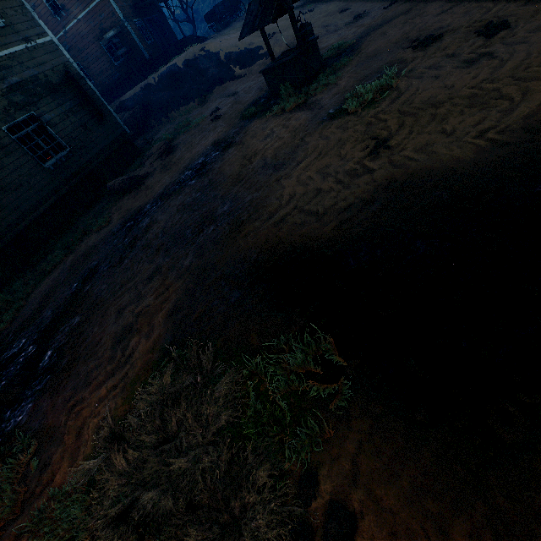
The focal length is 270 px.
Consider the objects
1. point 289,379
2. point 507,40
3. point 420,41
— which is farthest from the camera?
point 420,41

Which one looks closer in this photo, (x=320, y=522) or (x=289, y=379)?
(x=320, y=522)

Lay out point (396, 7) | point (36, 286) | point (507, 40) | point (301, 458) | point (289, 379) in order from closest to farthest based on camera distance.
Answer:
1. point (301, 458)
2. point (289, 379)
3. point (507, 40)
4. point (36, 286)
5. point (396, 7)

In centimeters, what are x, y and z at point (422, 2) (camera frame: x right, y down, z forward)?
(464, -818, 827)

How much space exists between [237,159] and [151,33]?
976 inches

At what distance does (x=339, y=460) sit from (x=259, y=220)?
315cm

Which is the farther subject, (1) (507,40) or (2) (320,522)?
(1) (507,40)

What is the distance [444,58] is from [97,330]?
25.3 ft

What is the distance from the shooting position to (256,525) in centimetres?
156

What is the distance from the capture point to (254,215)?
4266 millimetres

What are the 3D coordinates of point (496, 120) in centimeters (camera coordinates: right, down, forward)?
(271, -180, 324)

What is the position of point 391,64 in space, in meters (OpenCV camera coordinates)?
(2.67, -4.52, 5.95)

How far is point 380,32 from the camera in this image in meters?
8.15

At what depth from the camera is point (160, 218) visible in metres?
6.46

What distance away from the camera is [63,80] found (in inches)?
433

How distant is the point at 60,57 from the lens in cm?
1102

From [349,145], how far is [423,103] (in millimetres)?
1319

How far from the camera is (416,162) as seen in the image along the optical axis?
3391mm

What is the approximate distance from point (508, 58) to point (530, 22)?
1.26 metres

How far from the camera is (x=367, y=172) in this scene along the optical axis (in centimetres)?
374

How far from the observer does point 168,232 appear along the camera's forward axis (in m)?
5.62

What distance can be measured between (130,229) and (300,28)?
7882 mm

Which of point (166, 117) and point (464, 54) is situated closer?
point (464, 54)
